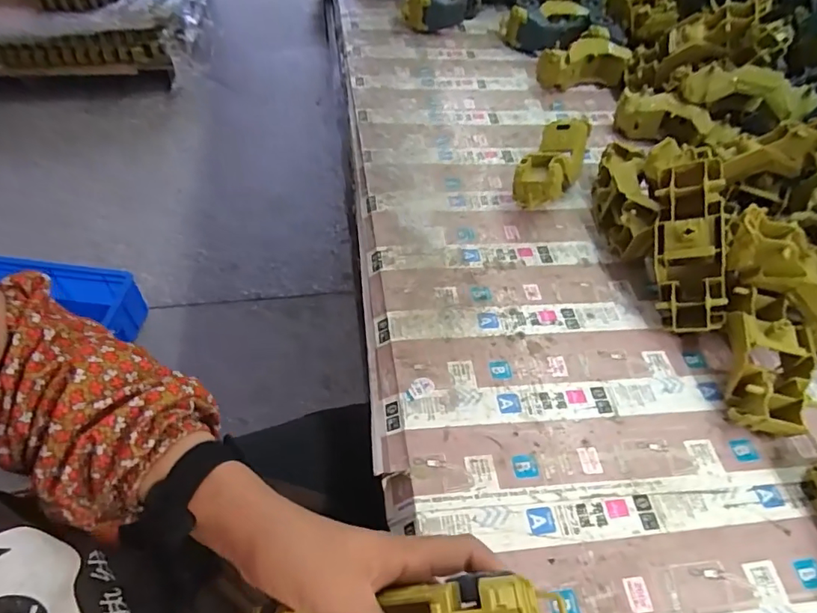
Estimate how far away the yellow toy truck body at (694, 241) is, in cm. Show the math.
Opposite edges: (687, 149), (692, 333)
Real span ~ 17.8 cm
Span in the image = sqrt((692 - 687)**2 + (333 - 149)**2) = 184 px
Focal length ~ 510 px
Depth = focal length * real span / span in the image = 510 * 17.8 / 184 = 49.3 cm
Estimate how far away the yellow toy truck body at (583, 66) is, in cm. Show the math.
Opposite edges: (536, 65), (630, 61)
Real span ~ 14.6 cm
Span in the image = sqrt((630 - 536)**2 + (65 - 61)**2) = 94 px
Depth = focal length * real span / span in the image = 510 * 14.6 / 94 = 79.2 cm
